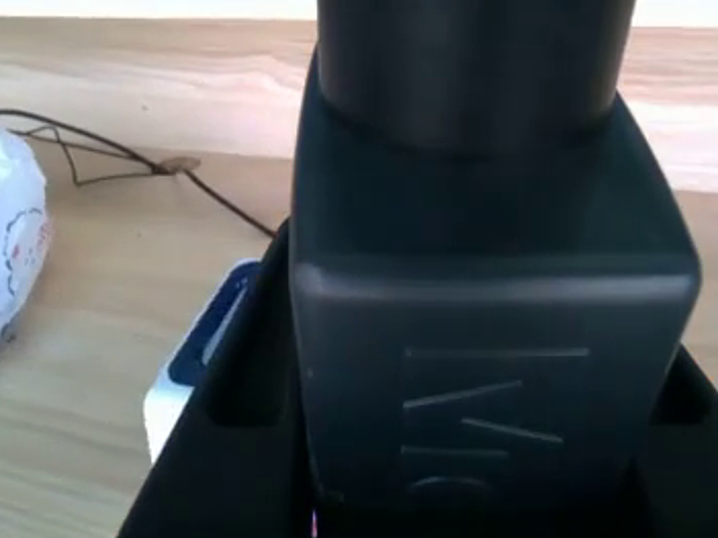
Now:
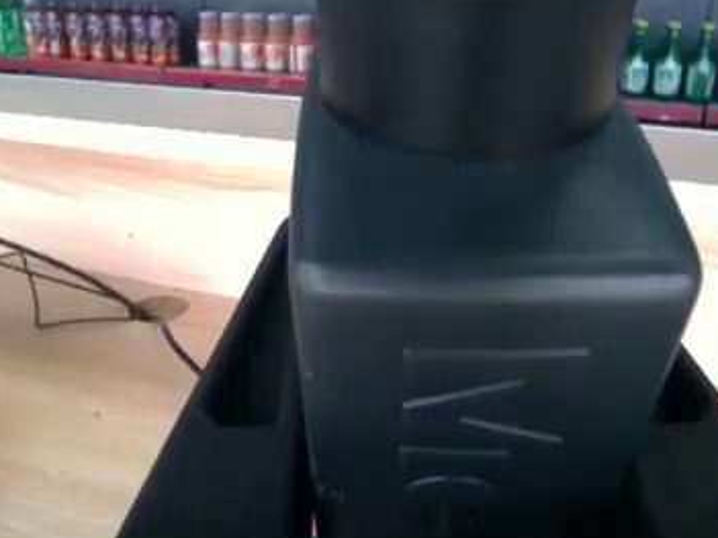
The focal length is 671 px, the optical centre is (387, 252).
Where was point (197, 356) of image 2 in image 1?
[222, 191]
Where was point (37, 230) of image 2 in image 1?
[62, 107]
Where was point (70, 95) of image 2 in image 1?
out of view
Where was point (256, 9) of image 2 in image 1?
out of view
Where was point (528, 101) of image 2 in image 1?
on the gripper
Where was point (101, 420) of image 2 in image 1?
[145, 241]
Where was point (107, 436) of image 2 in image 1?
[152, 250]
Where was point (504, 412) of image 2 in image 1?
on the gripper
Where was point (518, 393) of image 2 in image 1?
on the gripper
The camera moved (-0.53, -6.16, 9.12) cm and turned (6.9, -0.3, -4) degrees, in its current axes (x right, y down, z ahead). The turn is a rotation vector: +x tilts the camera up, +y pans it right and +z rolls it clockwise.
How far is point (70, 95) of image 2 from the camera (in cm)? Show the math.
Match in image 1: out of view, so can't triangulate
Depth ≈ 50.0 cm
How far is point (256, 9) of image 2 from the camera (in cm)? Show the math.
Match in image 1: out of view, so can't triangulate
Depth ≈ 195.5 cm
